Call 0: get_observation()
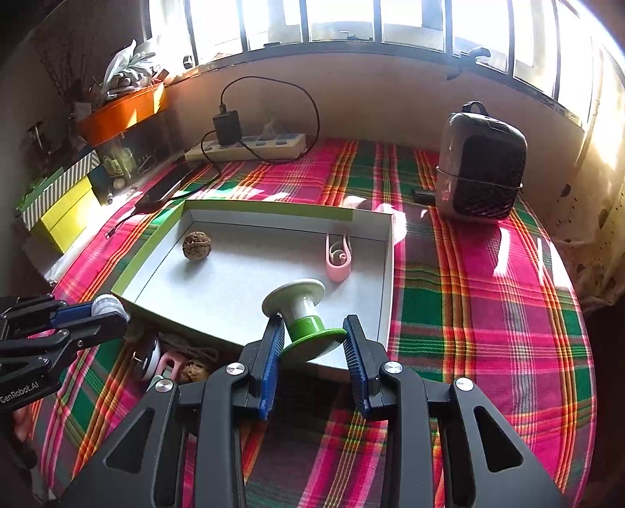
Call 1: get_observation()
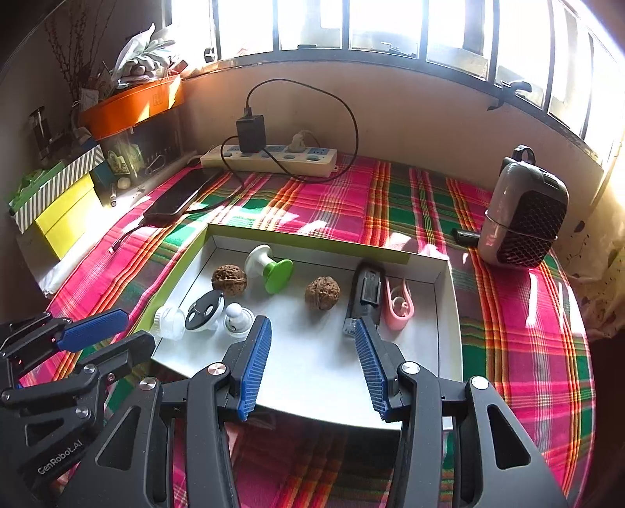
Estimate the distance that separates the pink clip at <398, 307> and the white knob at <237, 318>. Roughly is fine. 132 millimetres
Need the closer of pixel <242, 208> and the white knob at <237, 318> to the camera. the white knob at <237, 318>
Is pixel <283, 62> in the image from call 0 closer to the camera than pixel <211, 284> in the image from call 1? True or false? false
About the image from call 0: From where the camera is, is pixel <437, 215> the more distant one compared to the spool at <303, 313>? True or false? true
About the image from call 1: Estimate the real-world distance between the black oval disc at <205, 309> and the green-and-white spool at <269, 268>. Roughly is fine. 64 millimetres
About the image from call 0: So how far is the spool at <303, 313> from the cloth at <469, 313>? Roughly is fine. 157 millimetres
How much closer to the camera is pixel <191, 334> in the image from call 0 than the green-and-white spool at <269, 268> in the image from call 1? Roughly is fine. 46 millimetres
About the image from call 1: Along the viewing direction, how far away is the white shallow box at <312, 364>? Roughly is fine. 170 millimetres
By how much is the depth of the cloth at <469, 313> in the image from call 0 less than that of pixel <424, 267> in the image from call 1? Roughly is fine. 32 millimetres
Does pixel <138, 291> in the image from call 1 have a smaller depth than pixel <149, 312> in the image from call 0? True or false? false
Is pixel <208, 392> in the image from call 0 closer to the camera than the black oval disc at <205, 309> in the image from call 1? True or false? true
